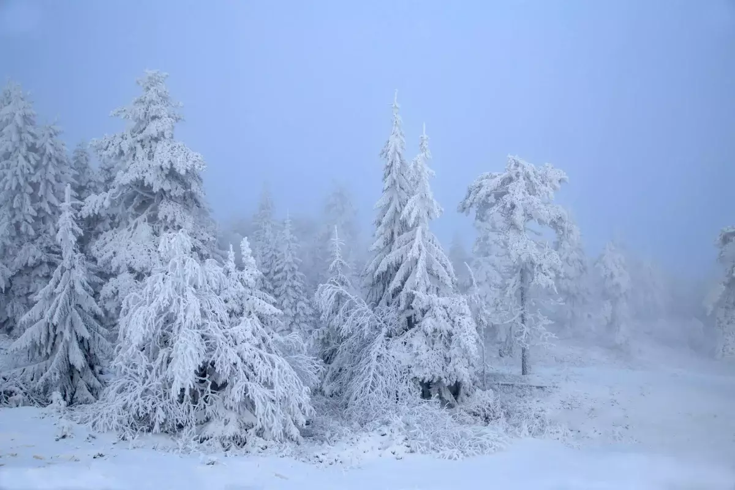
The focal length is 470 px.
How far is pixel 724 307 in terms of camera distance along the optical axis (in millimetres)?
24891

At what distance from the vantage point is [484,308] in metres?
20.9

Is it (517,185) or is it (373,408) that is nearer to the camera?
(373,408)

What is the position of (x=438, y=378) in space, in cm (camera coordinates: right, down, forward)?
(283, 531, 1883)

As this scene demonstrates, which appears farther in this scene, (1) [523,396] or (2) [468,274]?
(2) [468,274]

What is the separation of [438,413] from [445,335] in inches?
118

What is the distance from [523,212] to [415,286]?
8533mm

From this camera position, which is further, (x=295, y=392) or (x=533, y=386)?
(x=533, y=386)

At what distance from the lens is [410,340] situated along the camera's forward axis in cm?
1855

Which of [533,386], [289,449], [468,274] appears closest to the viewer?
[289,449]

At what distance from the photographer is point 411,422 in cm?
1528

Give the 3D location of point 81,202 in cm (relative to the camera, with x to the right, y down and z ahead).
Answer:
(-1025, -153, 1702)

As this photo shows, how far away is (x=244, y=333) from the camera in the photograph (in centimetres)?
1348

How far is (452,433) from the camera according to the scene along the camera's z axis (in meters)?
14.4

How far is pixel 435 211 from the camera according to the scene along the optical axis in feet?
62.6

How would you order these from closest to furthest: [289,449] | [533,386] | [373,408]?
1. [289,449]
2. [373,408]
3. [533,386]

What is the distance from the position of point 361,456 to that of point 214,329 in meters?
5.34

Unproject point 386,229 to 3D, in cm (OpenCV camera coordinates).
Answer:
(82, -63, 2008)

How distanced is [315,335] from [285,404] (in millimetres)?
7156

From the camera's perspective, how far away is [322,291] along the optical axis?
20.2 m

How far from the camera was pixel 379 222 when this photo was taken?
20375 mm

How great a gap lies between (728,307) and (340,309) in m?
20.6

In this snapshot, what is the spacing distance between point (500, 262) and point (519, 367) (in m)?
7.97
